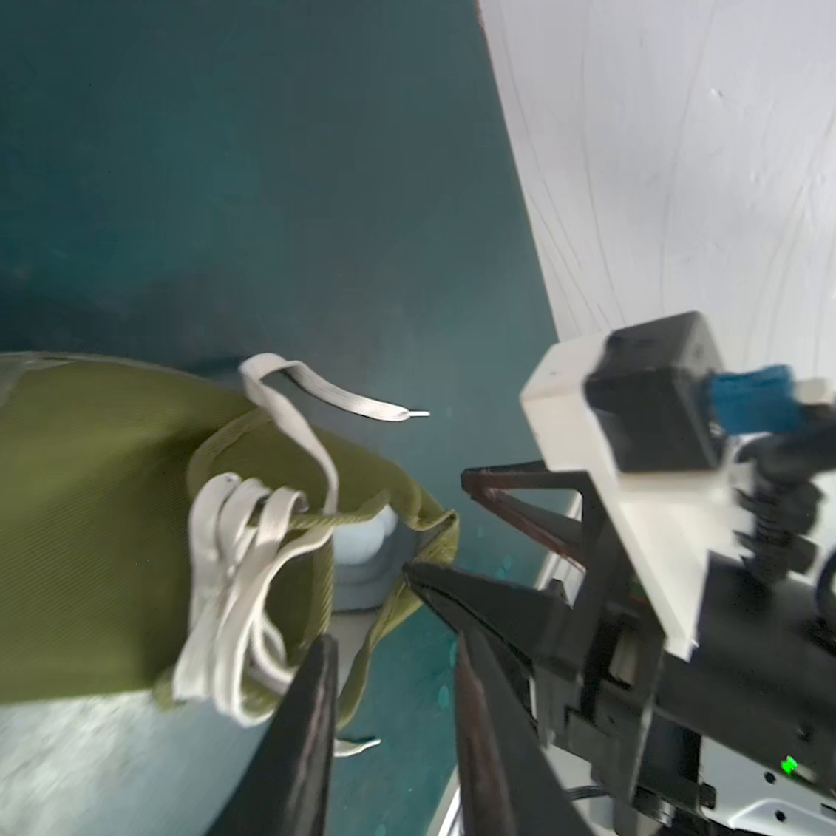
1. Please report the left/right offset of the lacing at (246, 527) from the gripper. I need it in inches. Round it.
2 in left
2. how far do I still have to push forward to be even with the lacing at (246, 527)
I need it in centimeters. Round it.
5 cm
